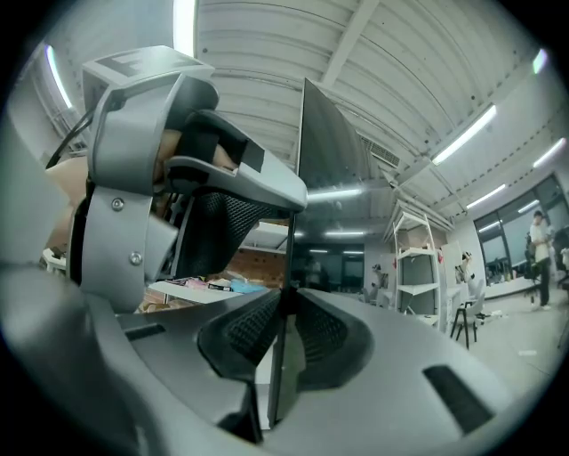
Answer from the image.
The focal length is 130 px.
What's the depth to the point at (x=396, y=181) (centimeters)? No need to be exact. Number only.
195
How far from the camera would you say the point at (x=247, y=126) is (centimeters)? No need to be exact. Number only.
151
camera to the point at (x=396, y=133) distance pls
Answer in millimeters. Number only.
1284
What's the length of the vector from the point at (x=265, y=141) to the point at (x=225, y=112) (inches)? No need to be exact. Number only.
26
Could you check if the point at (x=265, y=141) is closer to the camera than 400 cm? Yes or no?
yes
